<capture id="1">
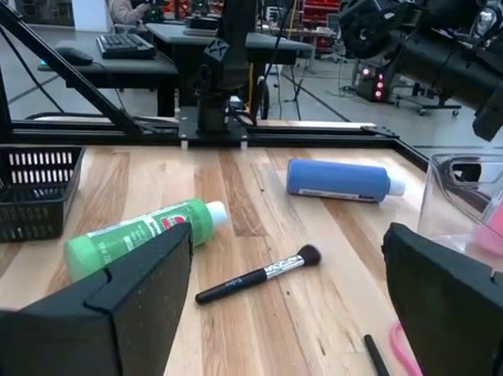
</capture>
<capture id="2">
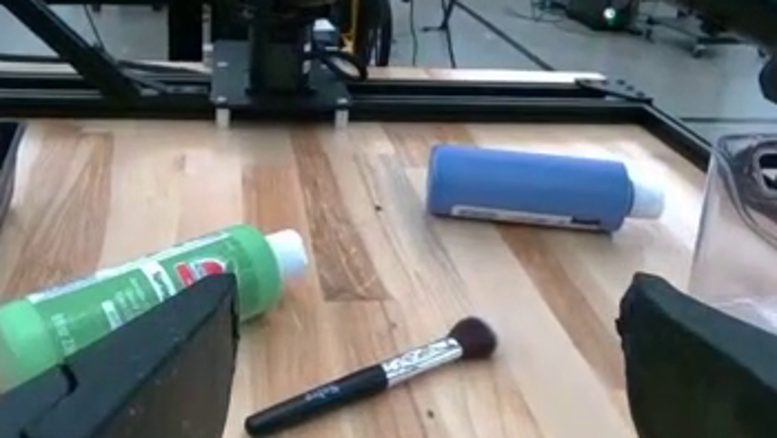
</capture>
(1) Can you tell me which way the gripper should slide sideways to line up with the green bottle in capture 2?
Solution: left
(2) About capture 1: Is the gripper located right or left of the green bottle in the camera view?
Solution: right
